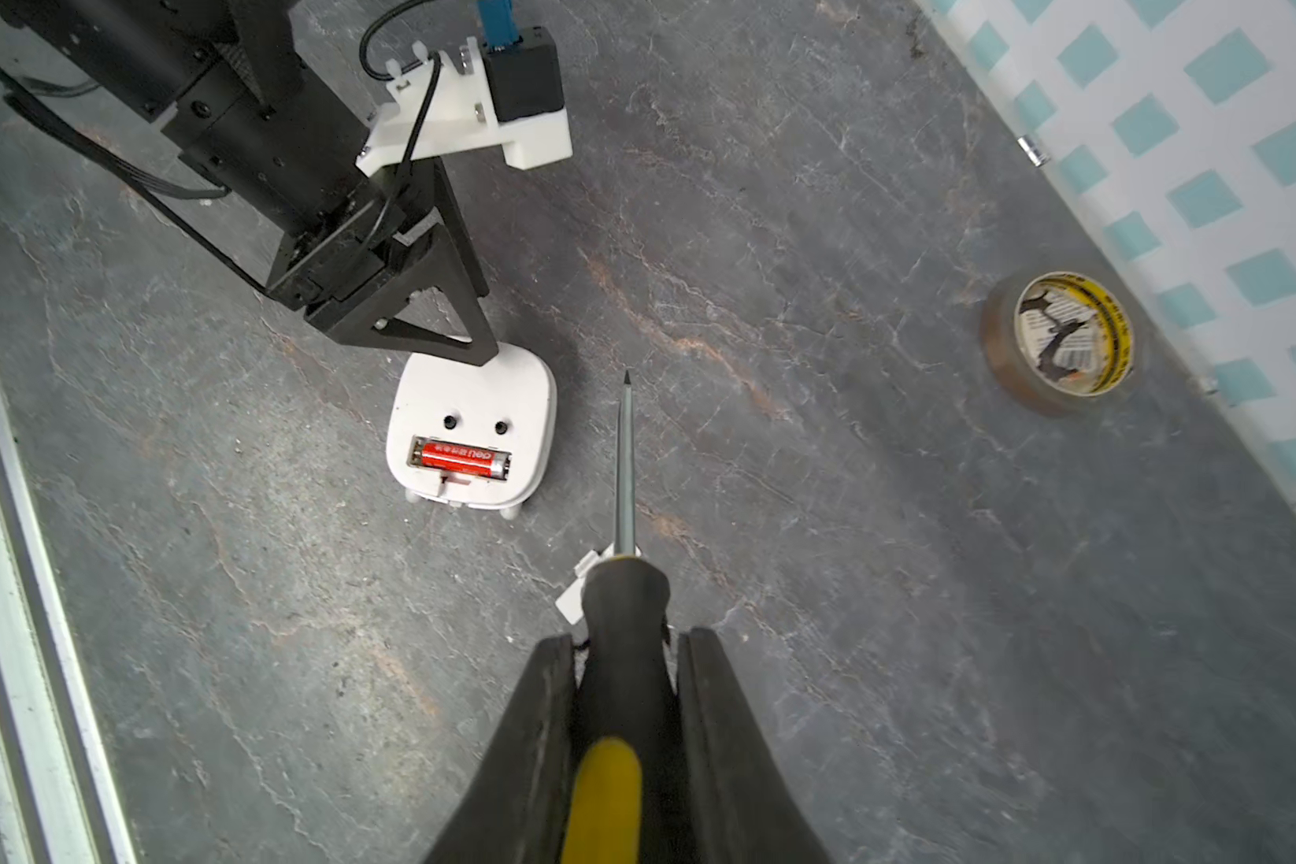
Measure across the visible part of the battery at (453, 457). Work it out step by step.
True size ≈ 5.7 cm
Edges: (411, 450), (508, 467)
Size in the image = √((508 - 411)² + (467 - 450)²) = 98 px
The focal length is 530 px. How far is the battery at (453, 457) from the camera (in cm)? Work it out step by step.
Distance from the camera = focal length · true size / size in the image = 530 · 5.7 / 98 = 30.8 cm
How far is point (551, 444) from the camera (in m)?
0.328
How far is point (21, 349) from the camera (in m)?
0.344
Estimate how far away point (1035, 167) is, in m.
0.415
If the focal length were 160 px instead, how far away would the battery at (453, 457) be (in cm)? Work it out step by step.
Distance from the camera = focal length · true size / size in the image = 160 · 5.7 / 98 = 9.3 cm
